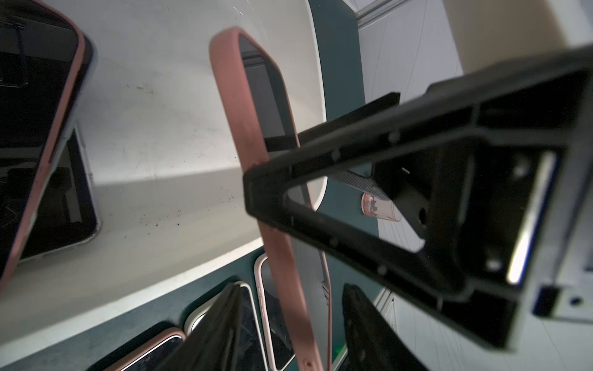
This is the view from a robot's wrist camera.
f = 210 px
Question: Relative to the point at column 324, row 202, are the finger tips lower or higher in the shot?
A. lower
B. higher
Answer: A.

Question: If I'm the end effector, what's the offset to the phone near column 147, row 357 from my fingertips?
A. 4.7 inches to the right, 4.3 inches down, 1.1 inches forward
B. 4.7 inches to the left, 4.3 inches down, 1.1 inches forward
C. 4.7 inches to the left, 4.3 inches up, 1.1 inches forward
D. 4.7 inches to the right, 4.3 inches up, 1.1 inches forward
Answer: B.

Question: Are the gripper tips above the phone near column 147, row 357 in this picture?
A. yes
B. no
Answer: A.

